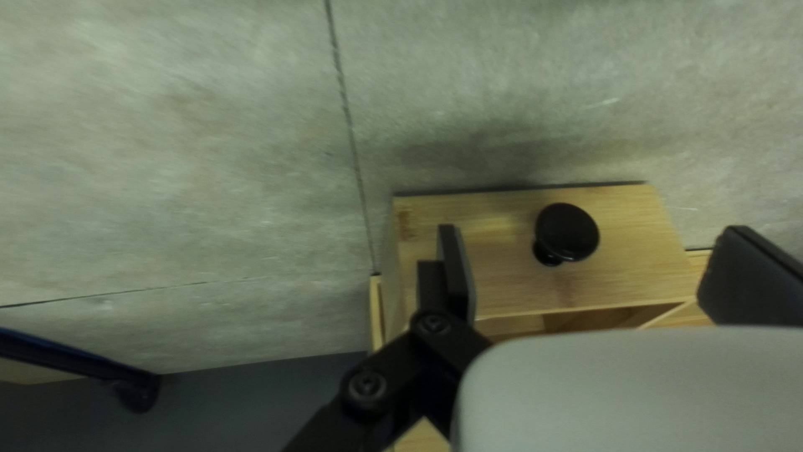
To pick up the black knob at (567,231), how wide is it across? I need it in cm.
3.0

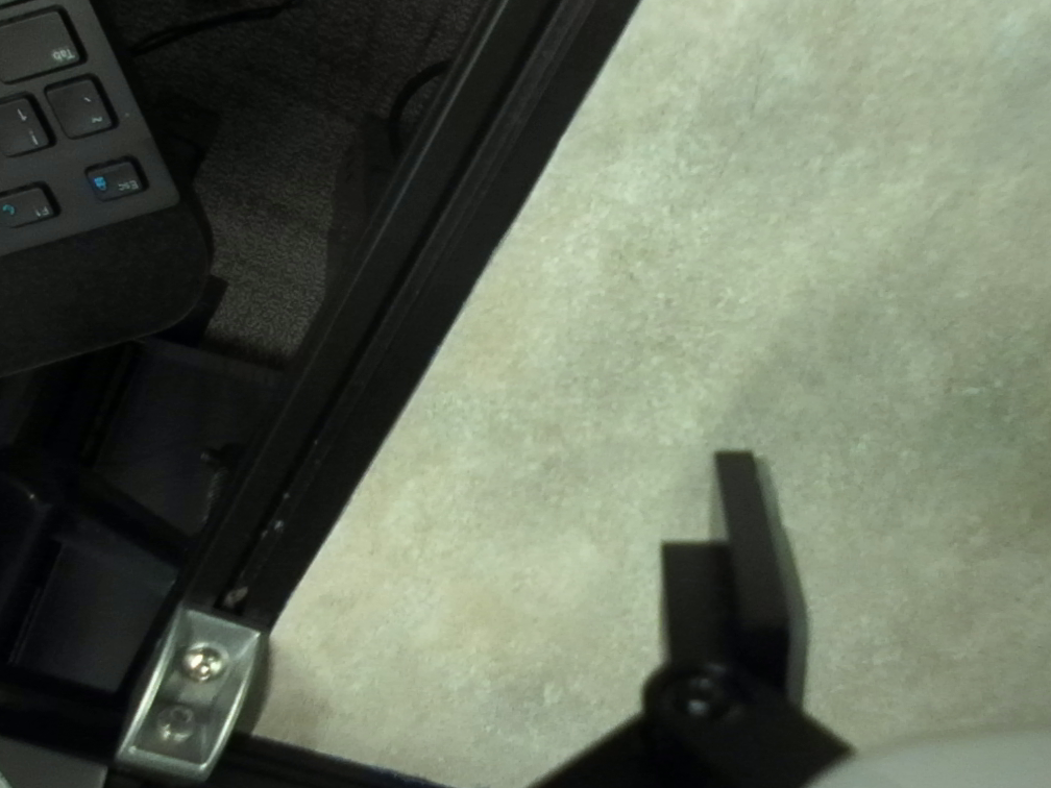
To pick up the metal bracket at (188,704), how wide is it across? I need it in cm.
2.0

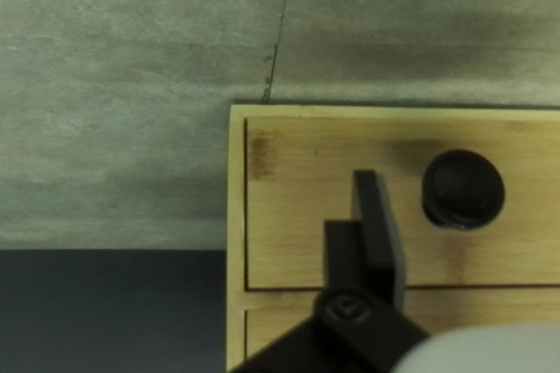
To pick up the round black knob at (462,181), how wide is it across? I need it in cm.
3.0

